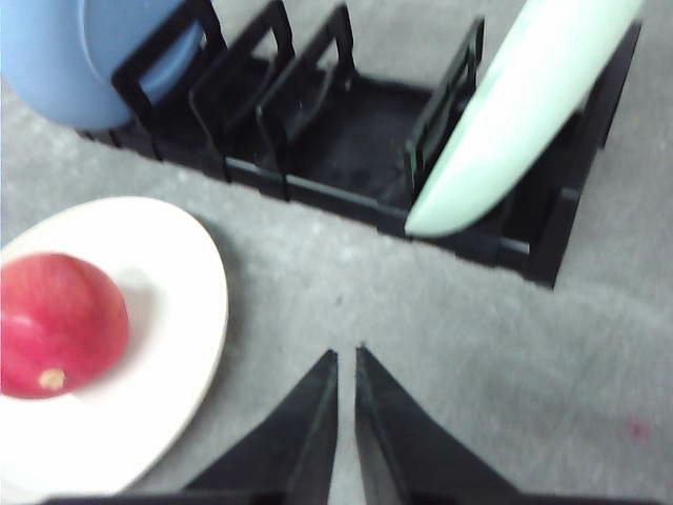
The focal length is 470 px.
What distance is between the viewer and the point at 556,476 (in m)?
0.211

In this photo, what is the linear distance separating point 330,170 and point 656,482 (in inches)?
9.60

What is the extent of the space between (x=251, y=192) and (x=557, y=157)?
0.662 feet

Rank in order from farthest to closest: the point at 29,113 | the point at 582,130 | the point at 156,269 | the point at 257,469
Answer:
the point at 29,113, the point at 156,269, the point at 582,130, the point at 257,469

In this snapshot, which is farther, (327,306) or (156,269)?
(156,269)

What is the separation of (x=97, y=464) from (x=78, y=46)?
0.239 meters

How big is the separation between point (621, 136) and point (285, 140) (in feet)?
0.695

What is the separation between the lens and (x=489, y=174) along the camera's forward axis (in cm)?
16.7

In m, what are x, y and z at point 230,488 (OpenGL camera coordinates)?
(-0.016, -0.034, -0.068)

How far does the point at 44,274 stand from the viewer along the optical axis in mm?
243

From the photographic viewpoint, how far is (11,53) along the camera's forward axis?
263 mm

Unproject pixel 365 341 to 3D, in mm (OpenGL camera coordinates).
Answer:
(11, -50, -264)

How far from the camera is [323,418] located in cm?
9.0

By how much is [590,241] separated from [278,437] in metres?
0.240

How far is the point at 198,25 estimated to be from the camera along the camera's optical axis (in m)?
0.375

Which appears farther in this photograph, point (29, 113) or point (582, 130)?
point (29, 113)

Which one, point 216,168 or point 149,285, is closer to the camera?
point 149,285

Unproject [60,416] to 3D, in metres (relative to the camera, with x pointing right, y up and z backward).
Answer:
(-0.167, -0.097, -0.280)

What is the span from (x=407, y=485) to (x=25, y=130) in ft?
1.657

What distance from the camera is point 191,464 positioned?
0.249 m

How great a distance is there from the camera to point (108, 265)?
335 mm

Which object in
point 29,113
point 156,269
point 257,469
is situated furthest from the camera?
point 29,113

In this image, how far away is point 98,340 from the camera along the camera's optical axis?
0.248 m
